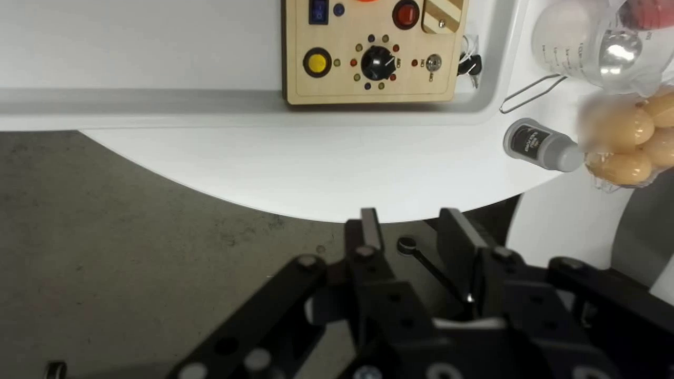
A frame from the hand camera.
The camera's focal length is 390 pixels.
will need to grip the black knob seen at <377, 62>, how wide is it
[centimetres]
2.7
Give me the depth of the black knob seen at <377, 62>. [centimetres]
31.0
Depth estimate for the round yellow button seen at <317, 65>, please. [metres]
0.306
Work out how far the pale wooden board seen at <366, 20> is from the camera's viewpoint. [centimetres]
30.0
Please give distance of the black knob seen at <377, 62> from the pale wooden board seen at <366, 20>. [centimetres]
3.3
